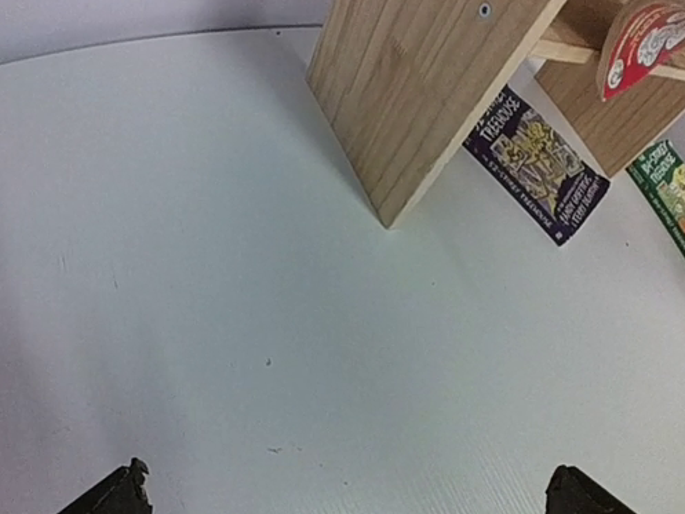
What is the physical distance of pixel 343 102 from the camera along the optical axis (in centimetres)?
42.3

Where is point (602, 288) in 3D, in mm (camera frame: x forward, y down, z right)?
(467, 35, 289)

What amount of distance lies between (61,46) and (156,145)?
7.79 inches

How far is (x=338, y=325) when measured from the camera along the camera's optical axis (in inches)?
13.92

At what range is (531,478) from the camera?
0.334m

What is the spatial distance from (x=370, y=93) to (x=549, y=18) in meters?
0.184

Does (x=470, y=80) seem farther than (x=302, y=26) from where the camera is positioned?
No

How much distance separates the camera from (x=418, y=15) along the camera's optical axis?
303 millimetres

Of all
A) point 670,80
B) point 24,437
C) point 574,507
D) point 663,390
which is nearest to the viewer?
point 574,507

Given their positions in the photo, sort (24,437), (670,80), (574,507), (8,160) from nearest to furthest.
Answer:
(574,507), (24,437), (8,160), (670,80)

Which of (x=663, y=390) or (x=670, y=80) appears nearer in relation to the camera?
(x=663, y=390)

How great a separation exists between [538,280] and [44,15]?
1.889 ft

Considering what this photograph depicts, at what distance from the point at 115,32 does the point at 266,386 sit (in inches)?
16.16

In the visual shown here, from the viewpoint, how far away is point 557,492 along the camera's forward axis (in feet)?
0.286

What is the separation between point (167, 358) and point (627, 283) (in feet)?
1.627

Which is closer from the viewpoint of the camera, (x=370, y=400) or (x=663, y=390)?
(x=370, y=400)

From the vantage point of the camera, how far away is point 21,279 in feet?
0.955

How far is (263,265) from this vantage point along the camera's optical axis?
36.0cm

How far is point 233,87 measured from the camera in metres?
0.445

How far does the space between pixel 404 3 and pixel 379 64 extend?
5.8cm

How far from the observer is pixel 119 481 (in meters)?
0.082

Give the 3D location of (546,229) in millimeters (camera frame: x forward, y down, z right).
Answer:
(477, -30, 221)

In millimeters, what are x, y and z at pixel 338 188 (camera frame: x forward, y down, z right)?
(420, -62, -4)
